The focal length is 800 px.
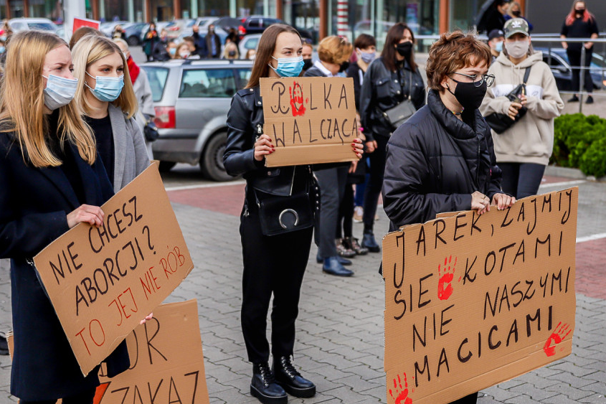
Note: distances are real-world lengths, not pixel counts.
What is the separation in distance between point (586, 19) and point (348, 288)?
531 inches

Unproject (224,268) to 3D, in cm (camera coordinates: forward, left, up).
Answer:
(751, 74, -62)

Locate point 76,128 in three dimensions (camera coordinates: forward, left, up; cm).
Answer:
(305, 87, 28)

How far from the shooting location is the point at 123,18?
61548mm

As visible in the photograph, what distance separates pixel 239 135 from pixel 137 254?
116 cm

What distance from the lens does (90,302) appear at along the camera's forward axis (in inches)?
121

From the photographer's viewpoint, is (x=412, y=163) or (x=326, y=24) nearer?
(x=412, y=163)

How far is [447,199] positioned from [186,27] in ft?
128

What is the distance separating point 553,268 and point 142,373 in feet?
6.67

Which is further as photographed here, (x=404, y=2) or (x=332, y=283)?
(x=404, y=2)

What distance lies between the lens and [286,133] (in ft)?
13.7

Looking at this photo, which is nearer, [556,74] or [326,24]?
[556,74]

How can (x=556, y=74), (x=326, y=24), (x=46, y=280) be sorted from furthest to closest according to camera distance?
(x=326, y=24)
(x=556, y=74)
(x=46, y=280)

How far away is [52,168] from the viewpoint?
293 cm

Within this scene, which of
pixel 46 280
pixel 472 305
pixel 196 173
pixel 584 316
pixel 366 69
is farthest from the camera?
pixel 196 173

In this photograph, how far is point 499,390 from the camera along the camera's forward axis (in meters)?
4.69

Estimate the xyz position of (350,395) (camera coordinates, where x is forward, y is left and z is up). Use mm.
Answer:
(4595, -272, -1110)

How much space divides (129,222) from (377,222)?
20.4 ft

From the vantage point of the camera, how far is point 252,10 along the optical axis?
51668 millimetres

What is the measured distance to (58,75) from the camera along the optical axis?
9.68ft

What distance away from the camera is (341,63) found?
24.5ft

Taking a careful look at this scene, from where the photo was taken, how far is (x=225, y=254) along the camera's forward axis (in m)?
8.05

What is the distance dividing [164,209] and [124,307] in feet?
1.70
